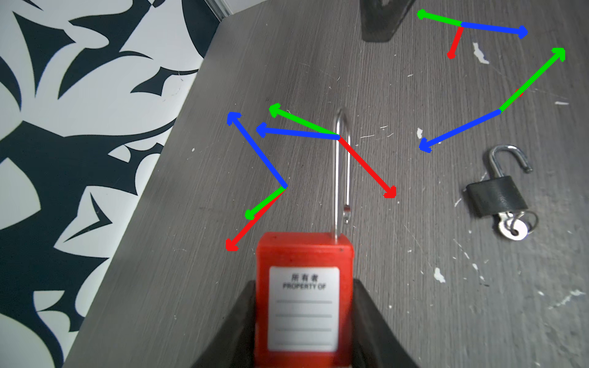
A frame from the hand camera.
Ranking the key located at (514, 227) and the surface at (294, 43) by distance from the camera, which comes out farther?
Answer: the surface at (294, 43)
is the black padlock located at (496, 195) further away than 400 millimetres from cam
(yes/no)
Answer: no
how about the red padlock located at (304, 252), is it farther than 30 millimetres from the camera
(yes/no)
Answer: yes
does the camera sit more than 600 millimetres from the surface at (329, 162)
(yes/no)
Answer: no
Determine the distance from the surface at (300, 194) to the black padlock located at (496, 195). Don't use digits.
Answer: one hundred ninety-one millimetres
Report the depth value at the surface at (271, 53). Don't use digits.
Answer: four hundred nineteen millimetres
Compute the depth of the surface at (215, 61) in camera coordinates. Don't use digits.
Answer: five hundred eleven millimetres
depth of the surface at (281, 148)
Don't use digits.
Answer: three hundred twelve millimetres
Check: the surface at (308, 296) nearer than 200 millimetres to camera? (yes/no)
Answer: yes
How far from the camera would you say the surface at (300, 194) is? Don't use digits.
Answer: two hundred sixty-eight millimetres
